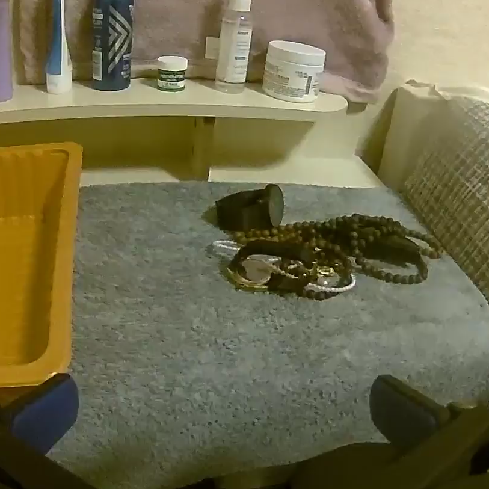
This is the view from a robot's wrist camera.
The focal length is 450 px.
If a crop box centered on the gold-rimmed wristwatch were slid until it was centered on the dark blue spray bottle at pixel column 113, row 23, would it slide left or right? left
Listing the black round-faced watch and the dark blue spray bottle at pixel column 113, row 23 by position from left to right, someone accidentally reversed the order. Which ended up last, the black round-faced watch or the dark blue spray bottle at pixel column 113, row 23? the dark blue spray bottle
